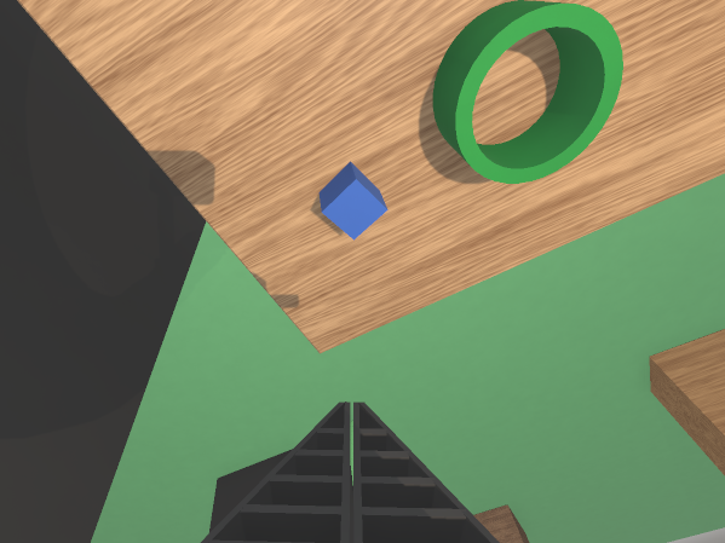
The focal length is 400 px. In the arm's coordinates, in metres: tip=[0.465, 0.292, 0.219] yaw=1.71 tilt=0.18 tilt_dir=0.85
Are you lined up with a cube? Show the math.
Cube: pixel (351, 201)
Going straight down, the gripper lands at: (315, 152)
Gap right in the picture ≈ 0.022 m
Gap up in the picture ≈ -0.023 m
Picture right, in the arm's axes = (cos(yaw), sin(yaw)) = (cos(1.71), sin(1.71)) = (-0.139, 0.990)
Picture up, in the arm's axes = (-sin(yaw), cos(yaw)) = (-0.990, -0.139)
Move = gap right × picture right + gap up × picture up = 0.022 × (-0.139, 0.990) + (-0.023) × (-0.990, -0.139) = (0.020, 0.025) m
Goal = tip + move = (0.465, 0.292) + (0.020, 0.025) = (0.485, 0.317) m
Length of the move = √(0.020² + 0.025²) = 0.032 m
Lined up (within 0.02 m)? 0.032 ≥ 0.02, so no
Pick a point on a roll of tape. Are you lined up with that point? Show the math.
Roll of tape: pixel (569, 102)
Going straight down, the gripper lands at: (315, 152)
Gap right in the picture ≈ 0.166 m
Gap up in the picture ≈ 0.030 m
Picture right, in the arm's axes = (cos(yaw), sin(yaw)) = (cos(1.71), sin(1.71)) = (-0.139, 0.990)
Picture up, in the arm's axes = (-sin(yaw), cos(yaw)) = (-0.990, -0.139)
Move = gap right × picture right + gap up × picture up = 0.166 × (-0.139, 0.990) + 0.030 × (-0.990, -0.139) = (-0.053, 0.160) m
Goal = tip + move = (0.465, 0.292) + (-0.053, 0.160) = (0.412, 0.452) m
Length of the move = √((-0.053)² + 0.160²) = 0.169 m
Lined up (within 0.02 m)? 0.169 ≥ 0.02, so no
